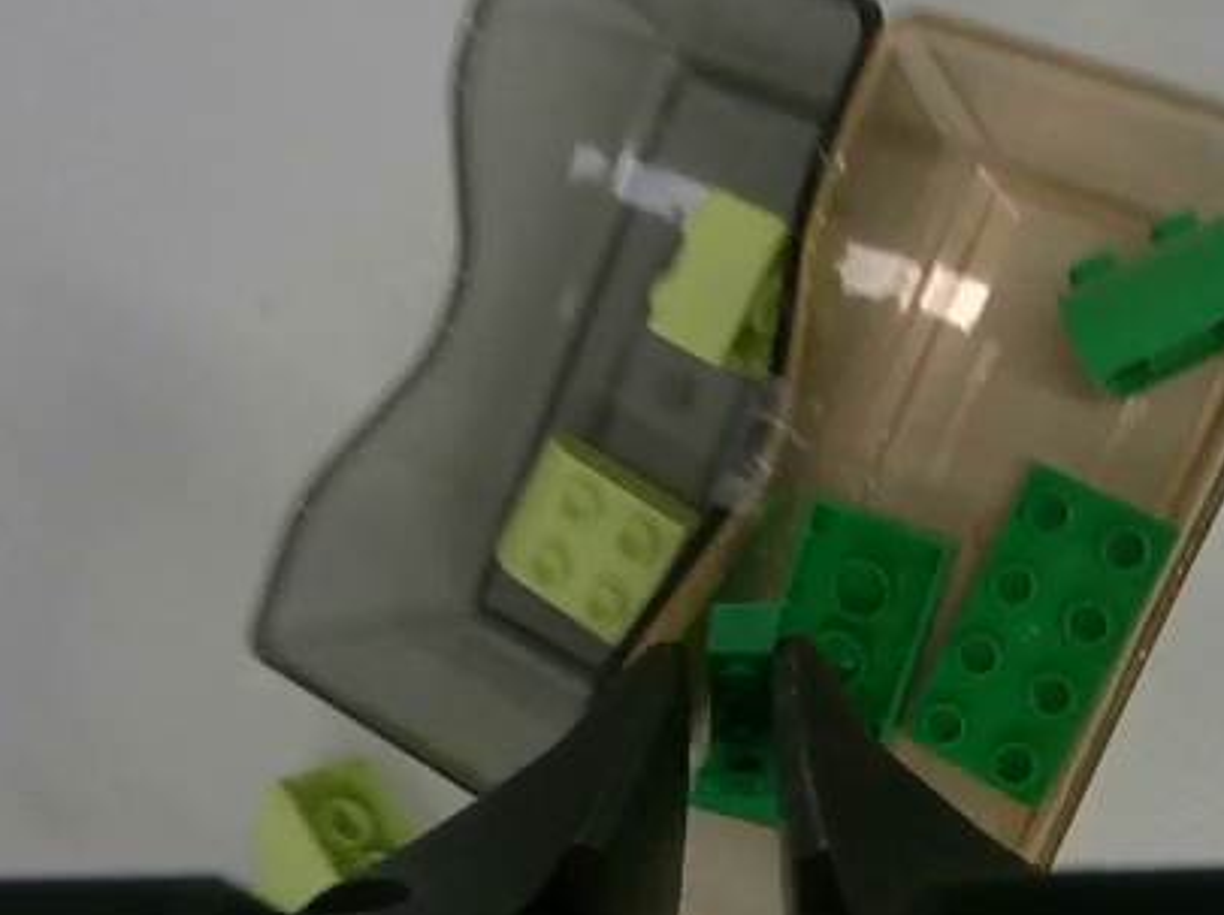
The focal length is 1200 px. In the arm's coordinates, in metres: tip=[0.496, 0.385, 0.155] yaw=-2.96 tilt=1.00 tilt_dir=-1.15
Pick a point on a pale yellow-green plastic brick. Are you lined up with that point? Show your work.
Pale yellow-green plastic brick: pixel (596, 532)
Going straight down, the gripper lands at: (732, 664)
Gap right in the image ≈ -0.072 m
Gap up in the image ≈ 0.024 m
Image right, in the arm's axes = (cos(yaw), sin(yaw)) = (cos(-2.96), sin(-2.96)) = (-0.984, -0.181)
Image up, in the arm's axes = (-sin(yaw), cos(yaw)) = (0.181, -0.984)
Move = gap right × image right + gap up × image up = -0.072 × (-0.984, -0.181) + 0.024 × (0.181, -0.984) = (0.075, -0.011) m
New position = tip + move = (0.496, 0.385) + (0.075, -0.011) = (0.571, 0.374) m
Length of the move = √(0.075² + (-0.011)²) = 0.076 m
Lined up (within 0.02 m)? 0.076 ≥ 0.02, so no
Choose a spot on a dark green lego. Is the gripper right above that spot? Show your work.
Dark green lego: pixel (1074, 569)
Going straight down, the gripper lands at: (732, 664)
Gap right in the image ≈ 0.030 m
Gap up in the image ≈ 0.014 m
Image right, in the arm's axes = (cos(yaw), sin(yaw)) = (cos(-2.96), sin(-2.96)) = (-0.984, -0.181)
Image up, in the arm's axes = (-sin(yaw), cos(yaw)) = (0.181, -0.984)
Move = gap right × image right + gap up × image up = 0.030 × (-0.984, -0.181) + 0.014 × (0.181, -0.984) = (-0.027, -0.019) m
New position = tip + move = (0.496, 0.385) + (-0.027, -0.019) = (0.469, 0.366) m
Length of the move = √((-0.027)² + (-0.019)²) = 0.033 m
Lined up (within 0.02 m)? 0.033 ≥ 0.02, so no
